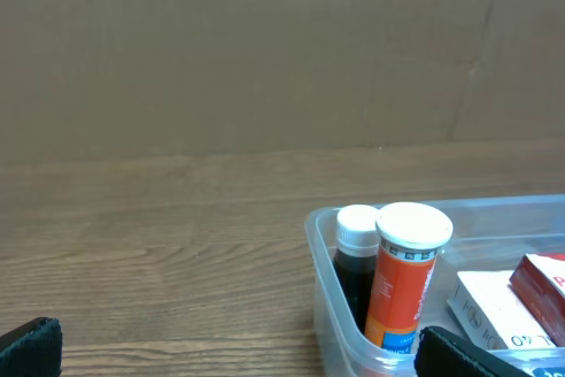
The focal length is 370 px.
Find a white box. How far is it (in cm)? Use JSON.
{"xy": [495, 310], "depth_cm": 25.4}
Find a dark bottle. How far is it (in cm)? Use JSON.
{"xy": [353, 260], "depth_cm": 22.7}
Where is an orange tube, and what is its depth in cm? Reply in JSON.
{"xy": [404, 275], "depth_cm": 18.1}
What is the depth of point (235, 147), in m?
0.602
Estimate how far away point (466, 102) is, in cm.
57.8
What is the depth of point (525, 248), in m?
0.286
